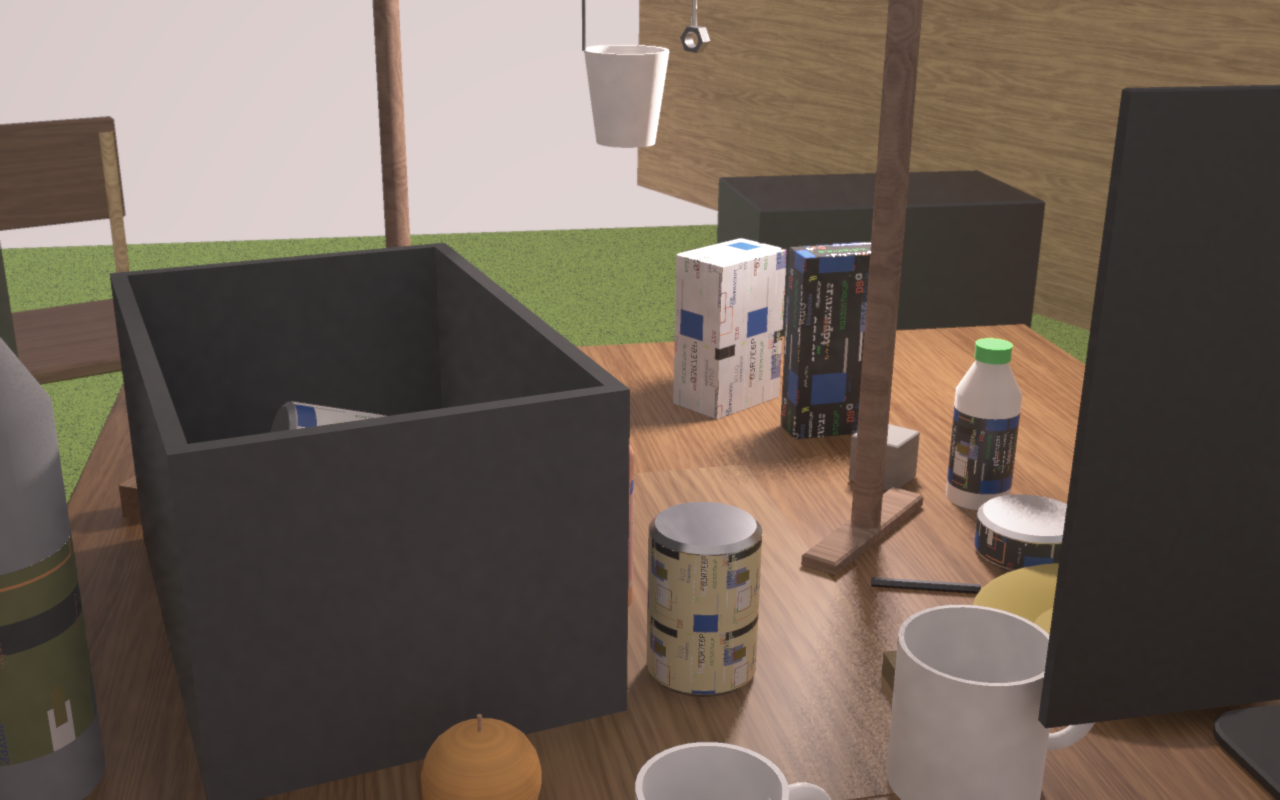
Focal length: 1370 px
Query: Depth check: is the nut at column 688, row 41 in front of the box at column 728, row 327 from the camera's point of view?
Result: yes
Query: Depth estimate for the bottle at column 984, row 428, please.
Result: 115.0 centimetres
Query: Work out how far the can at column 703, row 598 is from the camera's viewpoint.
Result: 86.8 centimetres
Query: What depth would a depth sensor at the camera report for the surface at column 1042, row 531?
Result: 105.8 centimetres
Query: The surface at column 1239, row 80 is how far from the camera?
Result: 379.0 centimetres
